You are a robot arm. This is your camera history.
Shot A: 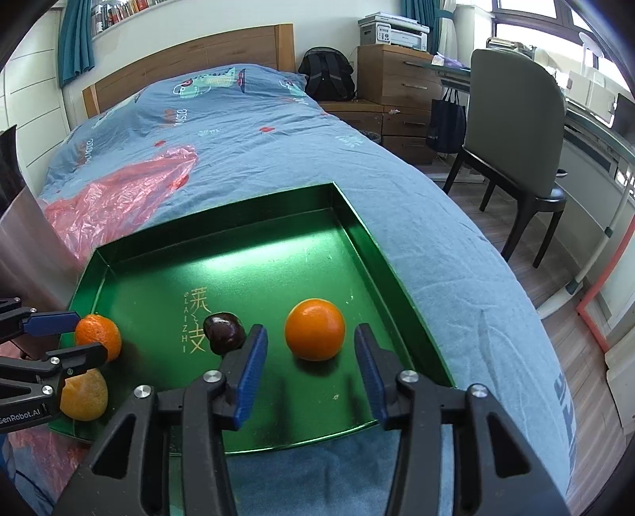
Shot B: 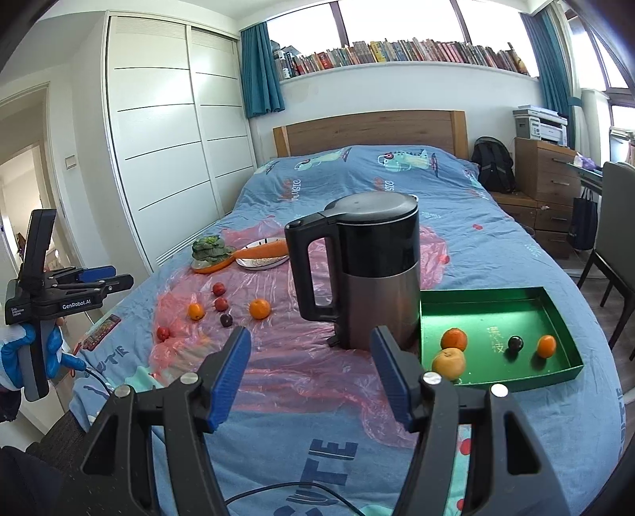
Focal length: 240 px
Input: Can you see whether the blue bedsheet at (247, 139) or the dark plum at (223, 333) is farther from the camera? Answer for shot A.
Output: The blue bedsheet
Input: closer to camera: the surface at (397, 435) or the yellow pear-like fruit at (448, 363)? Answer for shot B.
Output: The surface at (397, 435)
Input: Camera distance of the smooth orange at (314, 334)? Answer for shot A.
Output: 5.2 in
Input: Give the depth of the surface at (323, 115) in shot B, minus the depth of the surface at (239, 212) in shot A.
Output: 57.8 in
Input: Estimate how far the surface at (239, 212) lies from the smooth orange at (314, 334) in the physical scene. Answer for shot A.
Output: 6.5 in
